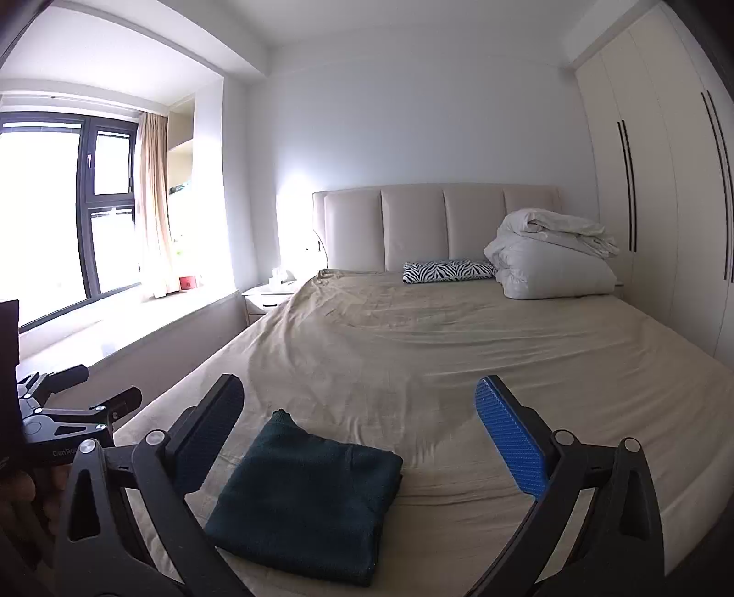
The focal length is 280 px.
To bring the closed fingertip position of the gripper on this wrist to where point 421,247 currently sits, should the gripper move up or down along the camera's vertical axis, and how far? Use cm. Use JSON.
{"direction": "up", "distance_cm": 35.6}

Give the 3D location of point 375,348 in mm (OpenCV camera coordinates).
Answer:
(46, 178, 930)

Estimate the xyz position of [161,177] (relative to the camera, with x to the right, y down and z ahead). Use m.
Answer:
(-1.808, -1.063, 1.963)

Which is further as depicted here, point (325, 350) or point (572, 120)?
point (572, 120)

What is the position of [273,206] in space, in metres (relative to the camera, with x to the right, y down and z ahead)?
(-0.744, -0.746, 2.285)

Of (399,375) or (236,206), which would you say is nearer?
(399,375)

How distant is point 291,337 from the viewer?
1044 millimetres

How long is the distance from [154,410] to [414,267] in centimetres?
167.4

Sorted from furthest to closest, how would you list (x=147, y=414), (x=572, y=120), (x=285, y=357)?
(x=572, y=120) → (x=285, y=357) → (x=147, y=414)

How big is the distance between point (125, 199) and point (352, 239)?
83.02 inches

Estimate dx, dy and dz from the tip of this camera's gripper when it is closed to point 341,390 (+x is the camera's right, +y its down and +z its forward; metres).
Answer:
(-0.050, 0.209, 0.574)

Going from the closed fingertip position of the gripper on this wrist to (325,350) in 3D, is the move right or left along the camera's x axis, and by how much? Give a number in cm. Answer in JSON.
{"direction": "left", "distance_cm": 12.0}

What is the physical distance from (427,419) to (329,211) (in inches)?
70.75

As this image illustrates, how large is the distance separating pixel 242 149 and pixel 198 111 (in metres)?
0.572

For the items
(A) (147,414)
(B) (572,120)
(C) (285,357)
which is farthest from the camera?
(B) (572,120)

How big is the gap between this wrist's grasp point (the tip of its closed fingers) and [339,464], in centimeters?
42.2

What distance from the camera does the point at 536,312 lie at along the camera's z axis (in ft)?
3.568

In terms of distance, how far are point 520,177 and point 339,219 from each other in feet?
4.615

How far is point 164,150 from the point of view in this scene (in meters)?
1.934

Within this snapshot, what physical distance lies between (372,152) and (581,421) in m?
2.076

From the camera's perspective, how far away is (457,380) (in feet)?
2.309

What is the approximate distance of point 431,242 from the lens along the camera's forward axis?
1.890 meters

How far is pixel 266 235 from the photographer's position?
236.3cm

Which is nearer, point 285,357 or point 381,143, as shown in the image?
point 285,357

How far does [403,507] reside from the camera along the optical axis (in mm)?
354

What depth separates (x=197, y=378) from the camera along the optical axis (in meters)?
0.747

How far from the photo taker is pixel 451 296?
4.642 ft
